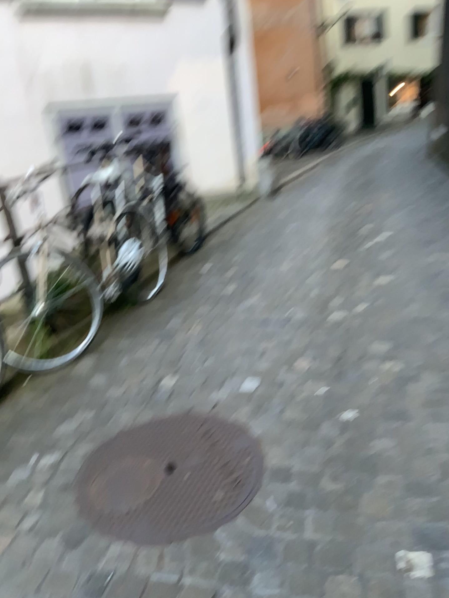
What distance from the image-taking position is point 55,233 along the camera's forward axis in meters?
3.09

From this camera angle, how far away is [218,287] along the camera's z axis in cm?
395

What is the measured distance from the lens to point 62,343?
3.17 m

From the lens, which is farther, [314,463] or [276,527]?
[314,463]

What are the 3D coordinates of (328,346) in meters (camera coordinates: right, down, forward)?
(0.58, 0.26, 2.81)

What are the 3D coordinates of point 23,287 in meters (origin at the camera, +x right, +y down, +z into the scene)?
(-1.15, -0.07, 2.85)

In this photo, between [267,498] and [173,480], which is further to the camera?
[173,480]

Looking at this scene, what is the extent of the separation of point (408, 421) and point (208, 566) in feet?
3.38

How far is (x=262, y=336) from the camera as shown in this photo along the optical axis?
3.02m

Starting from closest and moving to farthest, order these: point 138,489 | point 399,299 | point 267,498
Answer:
1. point 267,498
2. point 138,489
3. point 399,299

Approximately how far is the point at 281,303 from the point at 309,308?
0.22m

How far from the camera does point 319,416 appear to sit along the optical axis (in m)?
2.19

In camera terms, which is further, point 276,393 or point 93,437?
point 276,393

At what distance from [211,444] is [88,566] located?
69 cm

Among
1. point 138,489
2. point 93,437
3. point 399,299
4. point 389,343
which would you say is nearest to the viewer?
point 138,489

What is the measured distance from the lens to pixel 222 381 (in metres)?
2.58

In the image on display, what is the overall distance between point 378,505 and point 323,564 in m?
0.30

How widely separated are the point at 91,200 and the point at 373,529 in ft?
9.71

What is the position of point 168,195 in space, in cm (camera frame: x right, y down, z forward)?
(-52, -96, 466)

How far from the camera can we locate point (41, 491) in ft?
6.35

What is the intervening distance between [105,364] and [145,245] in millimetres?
1131

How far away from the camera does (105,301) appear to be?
346cm

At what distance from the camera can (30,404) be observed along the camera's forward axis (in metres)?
2.57
